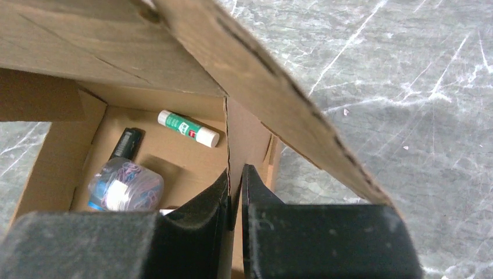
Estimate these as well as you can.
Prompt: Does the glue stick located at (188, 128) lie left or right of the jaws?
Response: left

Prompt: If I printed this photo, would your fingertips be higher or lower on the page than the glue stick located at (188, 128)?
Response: lower

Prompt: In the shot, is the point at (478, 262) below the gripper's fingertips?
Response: yes

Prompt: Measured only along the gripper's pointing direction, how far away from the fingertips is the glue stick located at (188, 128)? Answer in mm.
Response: 124 millimeters

